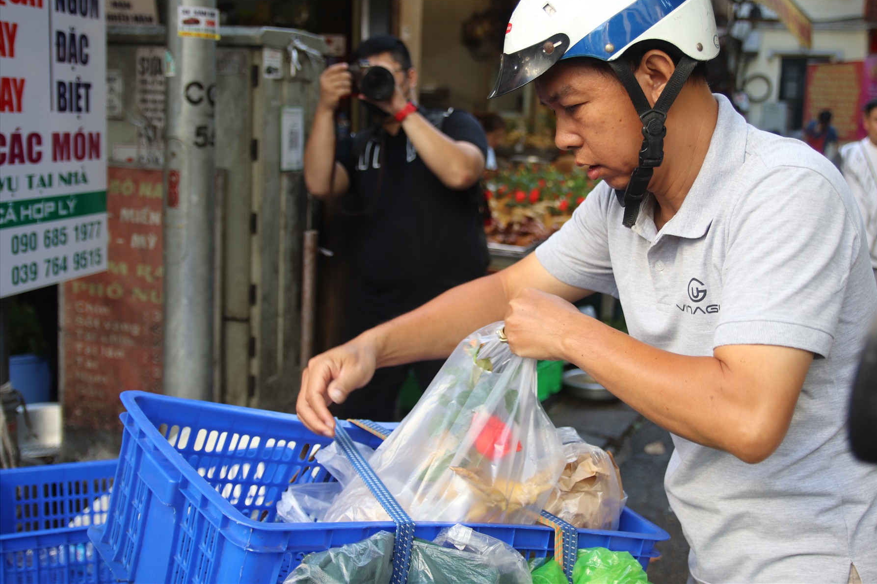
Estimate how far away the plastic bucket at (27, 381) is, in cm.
459.8
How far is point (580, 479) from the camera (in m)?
1.628
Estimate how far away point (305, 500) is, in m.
1.644
